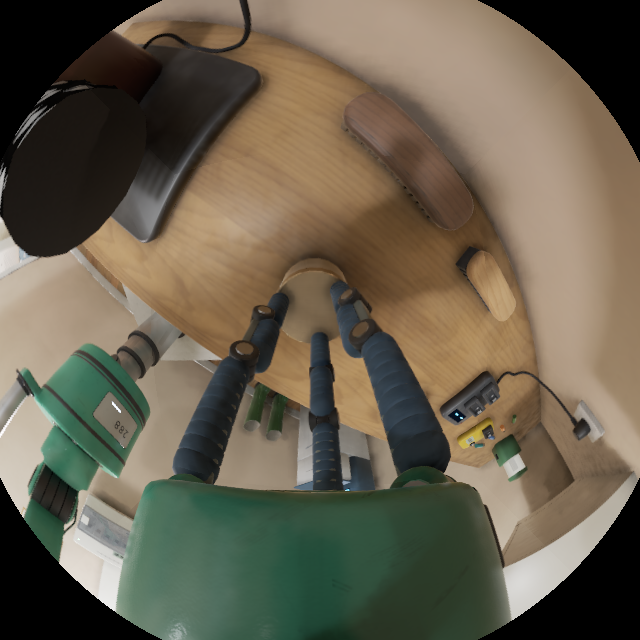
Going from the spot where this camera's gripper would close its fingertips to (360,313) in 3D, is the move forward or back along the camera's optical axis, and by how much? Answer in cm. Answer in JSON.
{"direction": "back", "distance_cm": 5.6}

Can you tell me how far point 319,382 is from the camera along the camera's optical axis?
0.14 m

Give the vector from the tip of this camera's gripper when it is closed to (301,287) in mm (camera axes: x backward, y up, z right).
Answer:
(-2, 24, -9)

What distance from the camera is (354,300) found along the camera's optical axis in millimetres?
124

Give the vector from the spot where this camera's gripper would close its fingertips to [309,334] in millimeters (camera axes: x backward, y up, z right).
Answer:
(-23, -14, -4)

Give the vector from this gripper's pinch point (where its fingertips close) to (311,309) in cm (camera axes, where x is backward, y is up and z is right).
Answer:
(-1.1, 0.7, -0.2)

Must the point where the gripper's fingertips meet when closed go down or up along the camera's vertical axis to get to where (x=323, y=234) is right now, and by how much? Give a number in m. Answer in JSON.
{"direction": "up", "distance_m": 0.081}

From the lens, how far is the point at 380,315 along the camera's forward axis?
24.0 centimetres

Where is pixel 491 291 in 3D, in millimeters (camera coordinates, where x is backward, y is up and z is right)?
(-186, 32, 192)

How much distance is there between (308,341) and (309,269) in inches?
2.57

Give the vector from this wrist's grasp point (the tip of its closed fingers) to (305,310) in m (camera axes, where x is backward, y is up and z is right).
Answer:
(-0.012, 0.006, -0.007)

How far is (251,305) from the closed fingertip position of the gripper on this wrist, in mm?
96

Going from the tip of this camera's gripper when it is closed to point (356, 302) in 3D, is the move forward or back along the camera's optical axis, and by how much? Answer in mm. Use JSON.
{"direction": "back", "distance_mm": 44}

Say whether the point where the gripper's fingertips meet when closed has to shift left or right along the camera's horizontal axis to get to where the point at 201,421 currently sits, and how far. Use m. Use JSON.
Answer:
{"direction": "left", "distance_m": 0.034}

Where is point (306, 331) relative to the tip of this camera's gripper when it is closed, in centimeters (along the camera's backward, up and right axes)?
(-2.2, -1.2, -0.6)

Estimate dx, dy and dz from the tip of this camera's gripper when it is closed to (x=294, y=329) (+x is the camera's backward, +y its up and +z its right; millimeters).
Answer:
(-20, -10, -17)

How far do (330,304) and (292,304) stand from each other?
3.1 cm

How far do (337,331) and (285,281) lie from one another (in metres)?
0.06

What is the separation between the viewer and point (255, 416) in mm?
1163

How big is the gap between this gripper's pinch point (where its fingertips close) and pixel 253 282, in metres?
0.09
